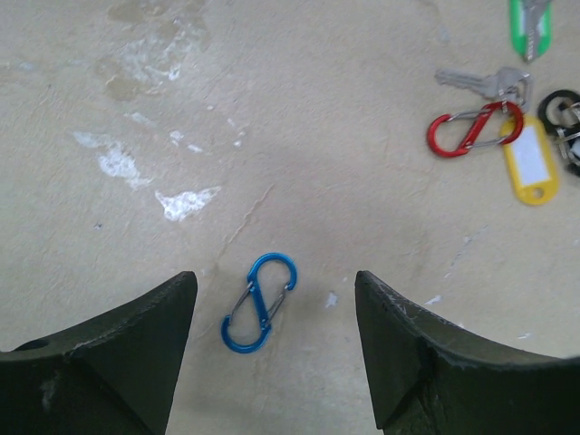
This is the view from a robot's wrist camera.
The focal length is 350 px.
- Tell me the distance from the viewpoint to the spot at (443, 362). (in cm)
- 6.4 cm.
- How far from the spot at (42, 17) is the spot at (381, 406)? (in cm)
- 21.9 cm.
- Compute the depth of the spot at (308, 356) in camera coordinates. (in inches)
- 7.0 in.
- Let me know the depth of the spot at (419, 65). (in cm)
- 18.3 cm.
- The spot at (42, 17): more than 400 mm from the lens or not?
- No.
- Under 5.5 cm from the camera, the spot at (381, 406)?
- No.
